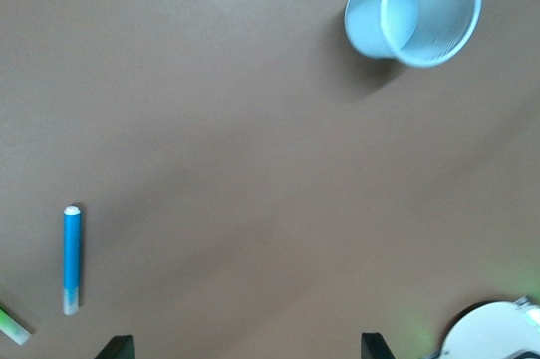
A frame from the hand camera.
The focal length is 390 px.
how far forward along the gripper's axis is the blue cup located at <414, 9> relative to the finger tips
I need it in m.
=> 0.258 m.
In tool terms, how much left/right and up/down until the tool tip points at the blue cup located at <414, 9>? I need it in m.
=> Right: 0.159 m, up: 0.229 m.
